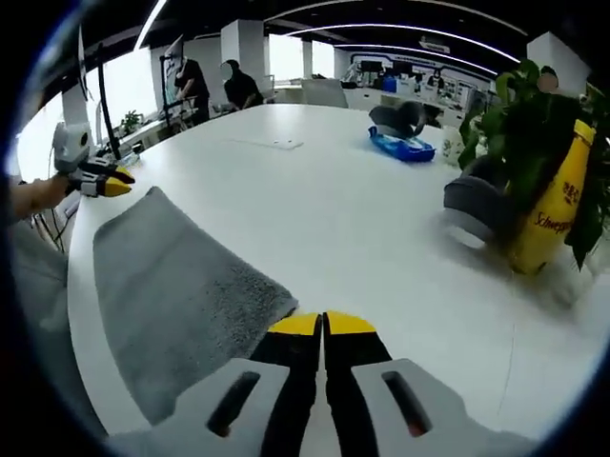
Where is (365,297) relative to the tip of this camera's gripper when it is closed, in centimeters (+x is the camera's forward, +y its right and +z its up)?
(3.7, 3.2, -1.1)

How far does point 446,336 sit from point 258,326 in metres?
0.160

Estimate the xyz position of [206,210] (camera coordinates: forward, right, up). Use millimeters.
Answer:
(263, -160, 16)

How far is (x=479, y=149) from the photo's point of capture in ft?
0.806

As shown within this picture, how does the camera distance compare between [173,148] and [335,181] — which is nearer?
[335,181]

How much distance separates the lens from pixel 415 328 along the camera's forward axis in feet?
0.449

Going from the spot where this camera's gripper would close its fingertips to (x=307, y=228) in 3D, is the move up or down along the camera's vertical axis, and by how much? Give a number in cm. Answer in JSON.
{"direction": "up", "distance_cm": 4.8}

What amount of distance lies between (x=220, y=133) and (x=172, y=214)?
0.474 metres

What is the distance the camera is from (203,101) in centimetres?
190.4

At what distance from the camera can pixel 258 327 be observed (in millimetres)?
142

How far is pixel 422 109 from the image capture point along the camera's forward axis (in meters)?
0.418

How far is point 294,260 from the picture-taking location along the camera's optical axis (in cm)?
19.8

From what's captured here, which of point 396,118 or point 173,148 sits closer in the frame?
point 396,118

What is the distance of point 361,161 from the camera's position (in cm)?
37.7

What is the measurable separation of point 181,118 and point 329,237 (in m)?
2.529

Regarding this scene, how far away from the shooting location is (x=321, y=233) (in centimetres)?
22.6

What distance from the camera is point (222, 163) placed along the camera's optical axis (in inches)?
15.43

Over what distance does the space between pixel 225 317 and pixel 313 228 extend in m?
0.136

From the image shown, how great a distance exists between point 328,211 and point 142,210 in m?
0.333

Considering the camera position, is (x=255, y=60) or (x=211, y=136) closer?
(x=211, y=136)

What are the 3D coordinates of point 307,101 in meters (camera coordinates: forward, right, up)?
(1.168, -0.056, 0.800)

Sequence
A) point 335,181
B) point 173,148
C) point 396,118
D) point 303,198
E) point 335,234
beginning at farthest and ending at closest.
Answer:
point 173,148 > point 396,118 > point 335,181 > point 303,198 > point 335,234

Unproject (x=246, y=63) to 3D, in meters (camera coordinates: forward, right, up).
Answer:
(3.187, -1.517, 3.463)

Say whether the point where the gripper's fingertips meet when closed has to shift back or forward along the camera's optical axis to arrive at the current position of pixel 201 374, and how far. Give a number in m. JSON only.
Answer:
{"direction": "back", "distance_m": 0.024}

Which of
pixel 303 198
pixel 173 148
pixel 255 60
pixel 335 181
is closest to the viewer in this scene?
pixel 303 198

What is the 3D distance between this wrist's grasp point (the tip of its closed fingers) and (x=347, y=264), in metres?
0.070

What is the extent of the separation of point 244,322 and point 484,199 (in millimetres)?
262
